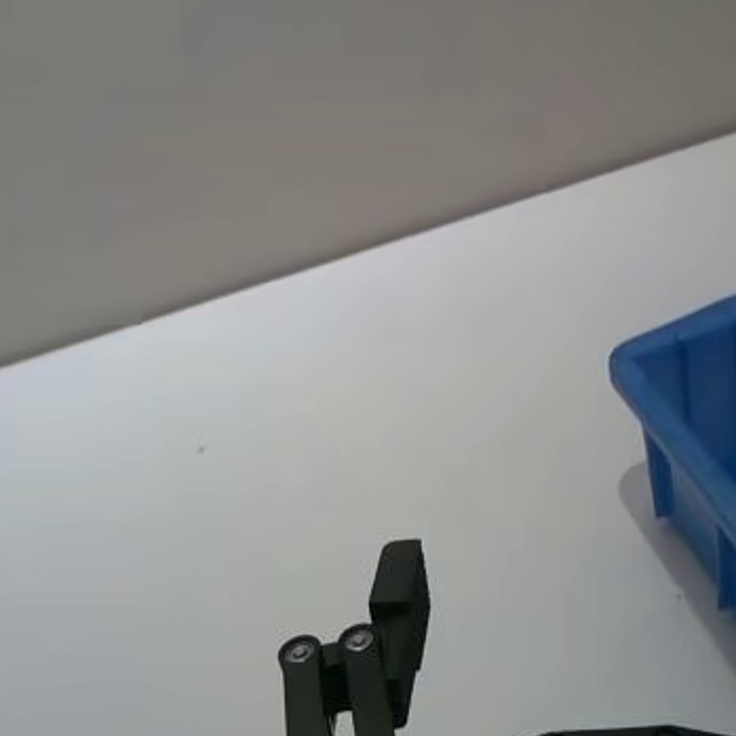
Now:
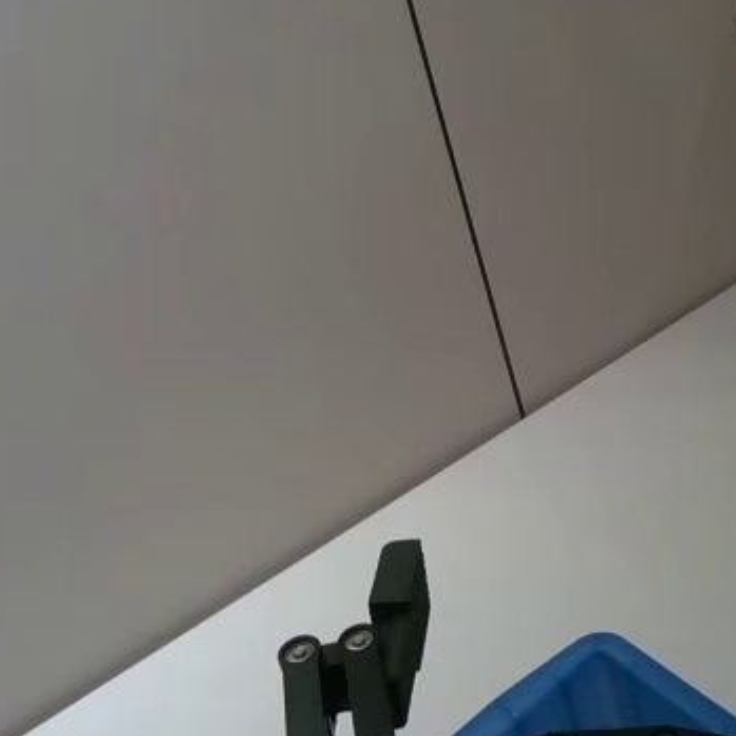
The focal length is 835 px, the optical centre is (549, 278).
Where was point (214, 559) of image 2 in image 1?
[561, 138]
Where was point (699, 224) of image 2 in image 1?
out of view
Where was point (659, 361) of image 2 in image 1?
out of view
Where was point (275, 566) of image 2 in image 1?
[606, 163]
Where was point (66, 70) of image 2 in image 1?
out of view
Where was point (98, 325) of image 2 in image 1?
out of view
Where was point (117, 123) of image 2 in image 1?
out of view
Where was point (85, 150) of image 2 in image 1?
out of view
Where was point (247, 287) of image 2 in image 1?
out of view
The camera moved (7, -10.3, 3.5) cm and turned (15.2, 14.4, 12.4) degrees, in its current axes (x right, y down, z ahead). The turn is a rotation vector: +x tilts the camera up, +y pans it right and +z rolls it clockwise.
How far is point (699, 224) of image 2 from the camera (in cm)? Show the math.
Same point in image 1: out of view, so can't triangulate
Estimated depth ~ 74.9 cm
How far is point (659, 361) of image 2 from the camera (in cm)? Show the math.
Same point in image 1: out of view, so can't triangulate
Estimated depth ~ 68.2 cm
